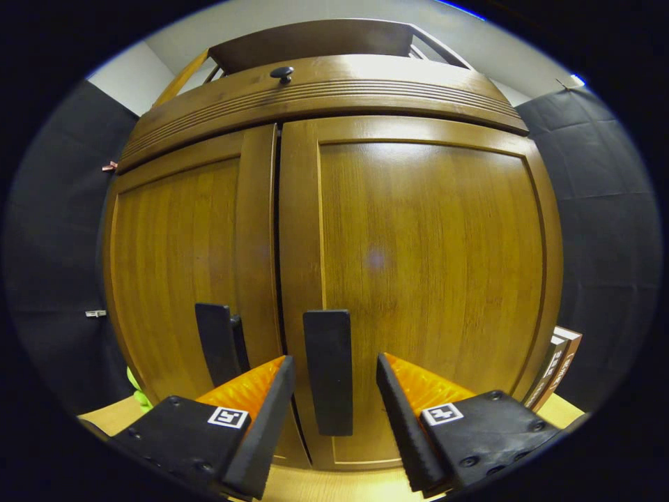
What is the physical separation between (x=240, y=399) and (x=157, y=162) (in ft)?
0.933

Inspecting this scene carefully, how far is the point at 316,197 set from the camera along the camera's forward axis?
0.168 m

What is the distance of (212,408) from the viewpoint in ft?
0.197

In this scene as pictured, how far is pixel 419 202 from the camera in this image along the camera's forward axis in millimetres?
164

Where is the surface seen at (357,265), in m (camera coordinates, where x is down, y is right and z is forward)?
(0.012, 0.017, 0.167)

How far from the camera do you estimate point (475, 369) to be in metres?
0.154

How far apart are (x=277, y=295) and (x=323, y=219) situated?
78 mm

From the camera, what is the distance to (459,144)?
0.159 m

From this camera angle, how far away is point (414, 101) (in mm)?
165

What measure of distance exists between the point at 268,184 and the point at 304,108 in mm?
95

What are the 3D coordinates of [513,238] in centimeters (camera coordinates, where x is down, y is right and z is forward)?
(-1.4, 16.1, 15.3)

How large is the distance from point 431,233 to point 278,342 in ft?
0.533

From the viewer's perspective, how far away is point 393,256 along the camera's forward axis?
0.165 metres

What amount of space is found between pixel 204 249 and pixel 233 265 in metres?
0.035

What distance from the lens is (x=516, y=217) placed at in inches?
6.01

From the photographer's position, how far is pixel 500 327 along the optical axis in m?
0.153

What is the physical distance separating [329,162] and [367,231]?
71 millimetres

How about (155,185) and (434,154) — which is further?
(155,185)

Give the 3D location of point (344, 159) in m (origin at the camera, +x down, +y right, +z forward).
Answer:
(-0.085, 0.009, 0.169)
